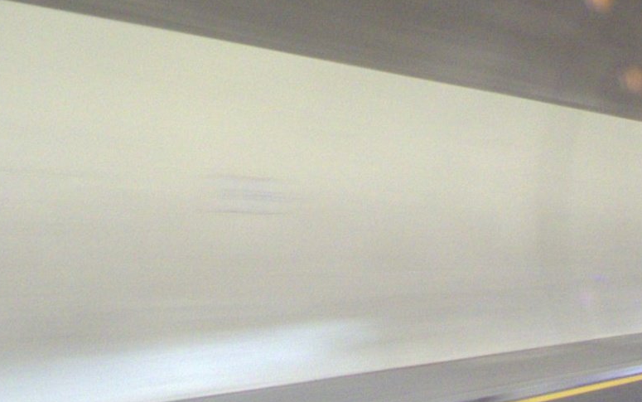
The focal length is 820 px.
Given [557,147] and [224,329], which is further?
[557,147]

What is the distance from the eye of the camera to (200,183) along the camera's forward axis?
7.27 meters

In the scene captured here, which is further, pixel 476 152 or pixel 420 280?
pixel 476 152

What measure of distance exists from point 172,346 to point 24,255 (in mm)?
1412

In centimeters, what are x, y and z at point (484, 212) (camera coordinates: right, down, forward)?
(195, 14, 987)

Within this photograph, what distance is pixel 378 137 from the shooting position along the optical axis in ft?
28.5

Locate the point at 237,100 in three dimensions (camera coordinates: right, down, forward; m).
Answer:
(-0.76, -0.86, 7.45)

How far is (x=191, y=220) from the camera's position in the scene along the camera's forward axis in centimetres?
719

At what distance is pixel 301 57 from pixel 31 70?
2.59 metres

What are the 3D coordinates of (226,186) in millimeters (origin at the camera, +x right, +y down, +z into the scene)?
(-855, -120, 7431)

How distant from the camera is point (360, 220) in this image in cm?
851

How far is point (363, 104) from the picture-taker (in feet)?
27.8

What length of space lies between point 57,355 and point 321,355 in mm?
2601

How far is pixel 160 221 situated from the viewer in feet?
23.0

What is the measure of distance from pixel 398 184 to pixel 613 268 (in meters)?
4.39

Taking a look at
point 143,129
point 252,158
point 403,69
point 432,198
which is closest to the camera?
point 143,129

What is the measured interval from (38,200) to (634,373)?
6.26 m

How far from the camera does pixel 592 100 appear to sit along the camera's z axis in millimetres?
11043

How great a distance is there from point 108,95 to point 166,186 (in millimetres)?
885

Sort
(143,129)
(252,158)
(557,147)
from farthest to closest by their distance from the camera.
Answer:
(557,147) > (252,158) > (143,129)

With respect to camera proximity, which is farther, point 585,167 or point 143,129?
point 585,167

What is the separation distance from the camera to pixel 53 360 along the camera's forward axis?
20.1 feet

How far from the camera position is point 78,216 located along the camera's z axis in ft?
21.3
